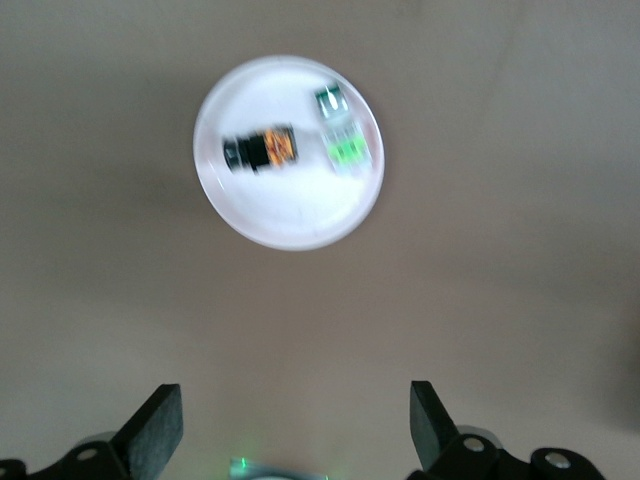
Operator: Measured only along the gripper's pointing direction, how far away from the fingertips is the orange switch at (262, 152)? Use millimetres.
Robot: Close to 205 mm.
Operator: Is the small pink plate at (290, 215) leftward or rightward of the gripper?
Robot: The answer is left.
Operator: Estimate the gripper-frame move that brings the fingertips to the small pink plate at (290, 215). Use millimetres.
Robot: The gripper should go 25 mm left, 71 mm up and 260 mm forward.
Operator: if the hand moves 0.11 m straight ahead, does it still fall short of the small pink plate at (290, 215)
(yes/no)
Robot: Yes.
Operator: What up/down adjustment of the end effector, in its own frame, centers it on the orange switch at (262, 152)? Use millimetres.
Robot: The up/down move of the end effector in its own frame that lines it up with the orange switch at (262, 152) is 129 mm up.
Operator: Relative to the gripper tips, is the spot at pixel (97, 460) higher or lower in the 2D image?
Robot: The spot at pixel (97, 460) is lower in the 2D image.
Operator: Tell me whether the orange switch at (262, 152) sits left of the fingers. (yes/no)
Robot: Yes.
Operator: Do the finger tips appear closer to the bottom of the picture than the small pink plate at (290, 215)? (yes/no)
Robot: Yes.
